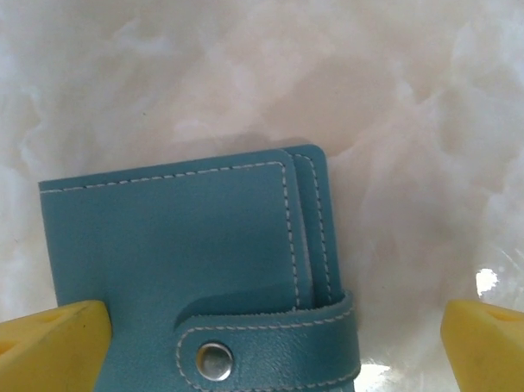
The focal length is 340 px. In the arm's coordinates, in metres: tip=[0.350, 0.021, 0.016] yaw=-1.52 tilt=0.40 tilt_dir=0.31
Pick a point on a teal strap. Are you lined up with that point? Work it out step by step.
Teal strap: pixel (301, 349)
Where the gripper would land: (276, 316)
Error right in the image ≈ 0.007 m
Error up in the image ≈ -0.003 m
Image right, in the arm's axes = (cos(yaw), sin(yaw)) = (cos(-1.52), sin(-1.52)) = (0.051, -0.999)
Image up, in the arm's axes = (-sin(yaw), cos(yaw)) = (0.999, 0.051)
Move = error right · image right + error up · image up = 0.007 · (0.051, -0.999) + (-0.003) · (0.999, 0.051) = (-0.003, -0.007) m
Target = tip + move = (0.350, 0.021) + (-0.003, -0.007) = (0.347, 0.014) m
Length of the move = √((-0.003)² + (-0.007)²) = 0.008 m
Lined up (within 0.02 m)? 0.008 < 0.02, so yes
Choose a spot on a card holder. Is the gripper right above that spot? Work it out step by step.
Card holder: pixel (209, 252)
Where the gripper would land: (276, 316)
Error right in the image ≈ -0.017 m
Error up in the image ≈ 0.020 m
Image right, in the arm's axes = (cos(yaw), sin(yaw)) = (cos(-1.52), sin(-1.52)) = (0.051, -0.999)
Image up, in the arm's axes = (-sin(yaw), cos(yaw)) = (0.999, 0.051)
Move = error right · image right + error up · image up = -0.017 · (0.051, -0.999) + 0.020 · (0.999, 0.051) = (0.019, 0.018) m
Target = tip + move = (0.350, 0.021) + (0.019, 0.018) = (0.369, 0.039) m
Length of the move = √(0.019² + 0.018²) = 0.026 m
Lined up (within 0.02 m)? 0.026 ≥ 0.02, so no
